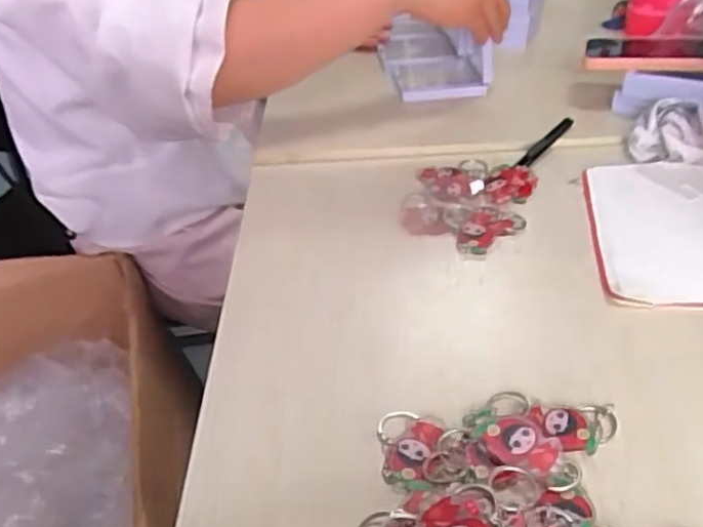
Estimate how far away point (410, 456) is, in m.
0.352
